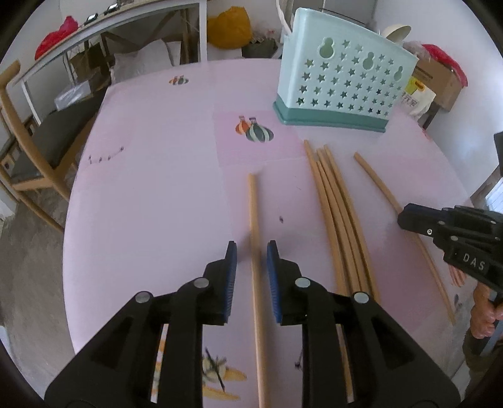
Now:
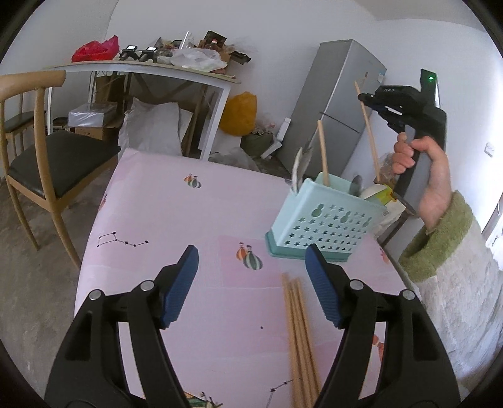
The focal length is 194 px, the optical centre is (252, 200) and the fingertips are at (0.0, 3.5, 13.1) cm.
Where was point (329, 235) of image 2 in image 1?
[355, 88]
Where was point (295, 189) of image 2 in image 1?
[287, 30]
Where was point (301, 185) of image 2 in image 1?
[294, 19]
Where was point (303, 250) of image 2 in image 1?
[326, 112]
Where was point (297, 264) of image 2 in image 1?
[322, 131]
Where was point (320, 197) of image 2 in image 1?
[324, 29]
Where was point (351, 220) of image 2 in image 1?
[378, 67]
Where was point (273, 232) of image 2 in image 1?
[280, 95]
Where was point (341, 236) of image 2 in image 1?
[371, 90]
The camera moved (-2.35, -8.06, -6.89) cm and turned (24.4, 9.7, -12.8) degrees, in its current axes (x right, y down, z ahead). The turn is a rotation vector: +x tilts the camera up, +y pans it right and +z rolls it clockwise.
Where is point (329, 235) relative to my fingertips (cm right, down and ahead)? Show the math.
Match in image 1: (355, 88)
Lens distortion: too large to triangulate
Depth ≈ 31.2 cm
Right of the camera ≈ 13.3 cm
Down from the camera ≈ 6.1 cm
Offset = (right, down, depth) - fingertips = (13.3, 6.1, 31.2) - (0.0, 3.5, 13.1) = (13.3, 2.6, 18.1) cm
Between the fingers? no
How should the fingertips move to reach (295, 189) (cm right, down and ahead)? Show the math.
Match in image 1: (287, 30)
Lens distortion: too large to triangulate
Depth ≈ 27.9 cm
Right of the camera = (x - centre x) * depth / focal length = (295 - 252) * 27.9 / 194 = 6.2 cm
Down from the camera = (y - centre y) * depth / focal length = (189 - 200) * 27.9 / 194 = -1.6 cm
Offset = (right, down, depth) - fingertips = (6.2, -1.6, 27.9) - (0.0, 3.5, 13.1) = (6.2, -5.1, 14.8) cm
Between the fingers? no
